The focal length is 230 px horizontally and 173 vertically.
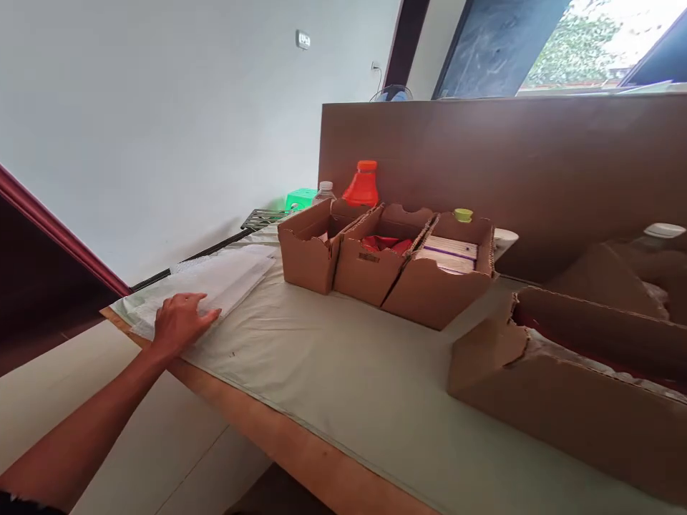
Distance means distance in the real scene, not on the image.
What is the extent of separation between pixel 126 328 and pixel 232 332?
21.5 centimetres

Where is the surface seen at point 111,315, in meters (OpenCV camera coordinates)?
(-0.473, 0.159, 0.379)

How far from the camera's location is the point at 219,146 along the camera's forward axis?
1.544 meters

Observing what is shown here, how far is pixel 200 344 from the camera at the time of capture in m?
0.352

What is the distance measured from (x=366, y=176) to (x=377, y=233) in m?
0.179

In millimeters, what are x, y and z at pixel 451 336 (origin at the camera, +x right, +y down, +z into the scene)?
(187, 187, 449)

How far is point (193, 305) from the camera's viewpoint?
1.115ft

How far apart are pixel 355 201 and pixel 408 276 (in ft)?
0.890

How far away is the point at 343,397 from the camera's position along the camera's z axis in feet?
1.061

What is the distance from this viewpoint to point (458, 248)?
1.660 ft

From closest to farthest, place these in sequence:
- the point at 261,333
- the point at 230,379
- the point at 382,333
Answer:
1. the point at 230,379
2. the point at 261,333
3. the point at 382,333

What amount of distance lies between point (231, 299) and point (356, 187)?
42.9 centimetres

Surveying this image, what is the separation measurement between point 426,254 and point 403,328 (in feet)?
0.627

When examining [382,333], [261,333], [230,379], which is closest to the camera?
[230,379]

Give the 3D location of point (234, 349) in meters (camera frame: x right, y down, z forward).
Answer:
(-0.185, 0.208, 0.354)

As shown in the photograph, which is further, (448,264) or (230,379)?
(448,264)

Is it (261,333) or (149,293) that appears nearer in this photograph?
(261,333)

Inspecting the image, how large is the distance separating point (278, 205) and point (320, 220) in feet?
4.060

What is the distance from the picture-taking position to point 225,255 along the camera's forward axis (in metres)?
0.564

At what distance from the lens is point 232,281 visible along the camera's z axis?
454 millimetres

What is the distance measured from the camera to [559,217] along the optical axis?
2.898ft

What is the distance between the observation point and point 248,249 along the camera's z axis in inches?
23.11
